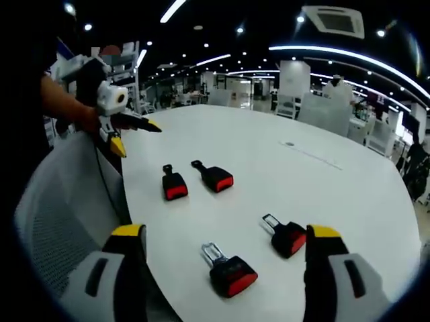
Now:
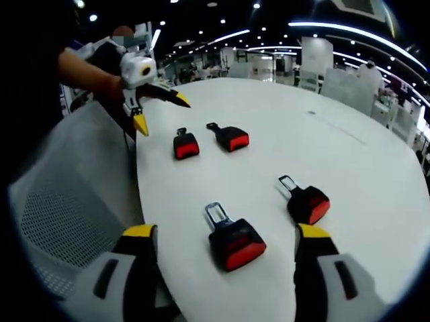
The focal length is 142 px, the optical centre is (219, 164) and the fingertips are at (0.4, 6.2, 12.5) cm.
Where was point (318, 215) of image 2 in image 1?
[297, 246]
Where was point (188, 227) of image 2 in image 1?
[189, 265]
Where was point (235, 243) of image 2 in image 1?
[233, 275]
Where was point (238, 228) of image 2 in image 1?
[234, 263]
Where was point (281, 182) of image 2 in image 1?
[264, 221]
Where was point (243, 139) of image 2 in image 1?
[228, 181]
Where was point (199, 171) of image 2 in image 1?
[190, 213]
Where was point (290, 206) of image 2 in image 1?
[274, 241]
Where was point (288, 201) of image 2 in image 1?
[272, 237]
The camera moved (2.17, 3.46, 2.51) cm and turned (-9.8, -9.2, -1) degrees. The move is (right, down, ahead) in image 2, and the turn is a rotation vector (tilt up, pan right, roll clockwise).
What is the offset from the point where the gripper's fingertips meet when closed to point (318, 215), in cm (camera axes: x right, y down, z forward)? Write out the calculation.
In image 1: (297, 246)
Lens distortion: too large to triangulate
Depth ≈ 13.3 cm
Right of the camera ≈ 11.9 cm
Down from the camera ≈ 6.1 cm
Offset = (right, down, depth) − fingertips = (11.9, 6.1, 13.3) − (0.4, 6.2, 12.5) = (11.5, -0.1, 0.8) cm
Would the fingertips close on that exact spot? no
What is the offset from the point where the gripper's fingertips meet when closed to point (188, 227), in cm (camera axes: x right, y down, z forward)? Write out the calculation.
In image 1: (189, 265)
Lens distortion: too large to triangulate
Depth ≈ 16.7 cm
Right of the camera ≈ -4.0 cm
Down from the camera ≈ 8.0 cm
Offset = (right, down, depth) − fingertips = (-4.0, 8.0, 16.7) − (0.4, 6.2, 12.5) = (-4.4, 1.8, 4.2) cm
Would the fingertips close on that exact spot? no
